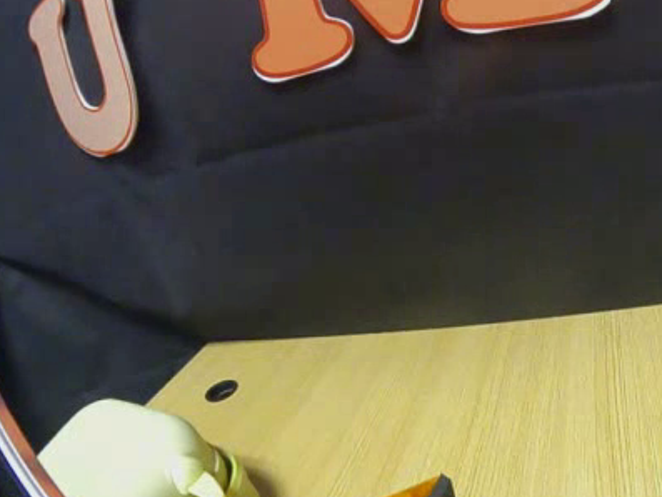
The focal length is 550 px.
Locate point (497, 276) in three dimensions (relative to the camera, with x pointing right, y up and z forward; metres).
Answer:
(0.190, -0.036, 0.589)

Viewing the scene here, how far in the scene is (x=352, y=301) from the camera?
2.271 ft

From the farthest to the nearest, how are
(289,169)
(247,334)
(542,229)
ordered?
(247,334) → (289,169) → (542,229)

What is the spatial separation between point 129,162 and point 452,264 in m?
0.465

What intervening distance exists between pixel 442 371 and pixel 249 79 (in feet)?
1.395

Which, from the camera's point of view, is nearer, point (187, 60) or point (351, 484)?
point (351, 484)

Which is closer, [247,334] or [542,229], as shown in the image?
[542,229]

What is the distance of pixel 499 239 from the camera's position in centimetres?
55.9

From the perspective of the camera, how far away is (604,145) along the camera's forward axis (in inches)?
17.71

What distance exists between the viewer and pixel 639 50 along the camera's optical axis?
1.261ft

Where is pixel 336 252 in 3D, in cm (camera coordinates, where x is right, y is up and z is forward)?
(0.6, -0.6, 65.3)

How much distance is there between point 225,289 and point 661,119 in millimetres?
606

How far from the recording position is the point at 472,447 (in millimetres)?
454

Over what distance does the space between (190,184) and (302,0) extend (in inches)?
11.55

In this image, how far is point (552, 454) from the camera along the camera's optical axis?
404 mm

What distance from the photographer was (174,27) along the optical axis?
560mm

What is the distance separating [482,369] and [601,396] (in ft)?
0.476

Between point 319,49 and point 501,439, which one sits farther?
point 319,49

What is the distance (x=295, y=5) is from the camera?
48.8 cm

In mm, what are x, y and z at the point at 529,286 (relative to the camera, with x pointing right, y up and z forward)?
(227, -50, 581)

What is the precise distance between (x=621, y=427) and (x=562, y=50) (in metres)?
0.393

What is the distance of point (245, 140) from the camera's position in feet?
1.977

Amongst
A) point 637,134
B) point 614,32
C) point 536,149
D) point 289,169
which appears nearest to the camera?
point 614,32
